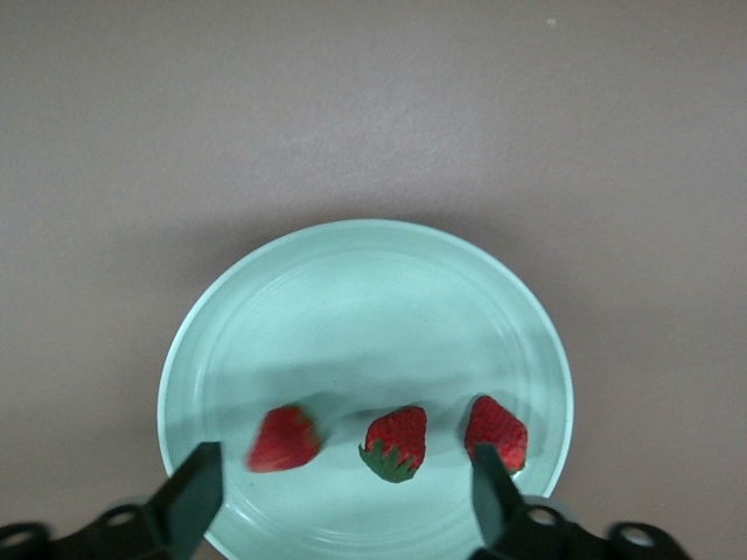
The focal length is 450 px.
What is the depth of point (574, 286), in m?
0.237
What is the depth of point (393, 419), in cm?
22.5
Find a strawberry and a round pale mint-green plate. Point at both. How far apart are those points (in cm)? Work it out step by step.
Strawberry: pixel (392, 454), depth: about 21.2 cm
Round pale mint-green plate: pixel (356, 320), depth: about 22.7 cm
Gap across the image: about 6.4 cm
Depth gap = 22.7 - 21.2 = 1.5 cm
Straight-line distance = sqrt(gap across the image^2 + depth gap^2) = sqrt(6.4^2 + 1.5^2) = 6.6 cm
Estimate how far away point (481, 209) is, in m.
0.227
